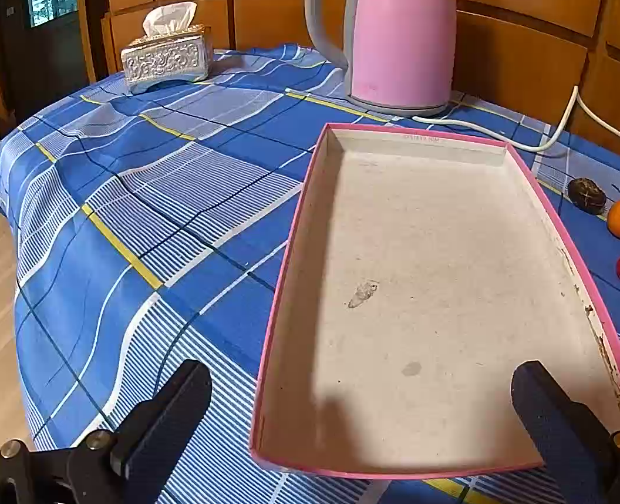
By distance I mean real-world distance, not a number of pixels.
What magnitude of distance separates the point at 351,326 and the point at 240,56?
708mm

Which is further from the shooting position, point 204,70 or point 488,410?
point 204,70

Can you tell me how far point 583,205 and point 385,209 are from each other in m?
0.21

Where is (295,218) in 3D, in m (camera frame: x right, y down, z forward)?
(-0.009, -0.020, 0.224)

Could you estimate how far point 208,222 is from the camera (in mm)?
275

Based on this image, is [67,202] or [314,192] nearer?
[314,192]

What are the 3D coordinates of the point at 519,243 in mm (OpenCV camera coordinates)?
(160, -7, 244)

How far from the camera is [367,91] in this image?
415 mm

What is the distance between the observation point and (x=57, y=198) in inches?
13.02

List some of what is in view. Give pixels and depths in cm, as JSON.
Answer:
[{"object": "pink tray", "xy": [563, 241], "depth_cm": 20.9}]

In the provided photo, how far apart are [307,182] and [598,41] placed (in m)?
0.49

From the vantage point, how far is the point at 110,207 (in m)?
0.30

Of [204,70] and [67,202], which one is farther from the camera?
[204,70]

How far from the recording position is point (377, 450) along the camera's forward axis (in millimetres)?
146

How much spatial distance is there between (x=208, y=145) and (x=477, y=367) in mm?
349

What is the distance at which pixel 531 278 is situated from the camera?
0.712 feet

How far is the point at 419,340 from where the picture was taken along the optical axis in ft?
0.62

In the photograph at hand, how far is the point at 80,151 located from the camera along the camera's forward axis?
396 mm
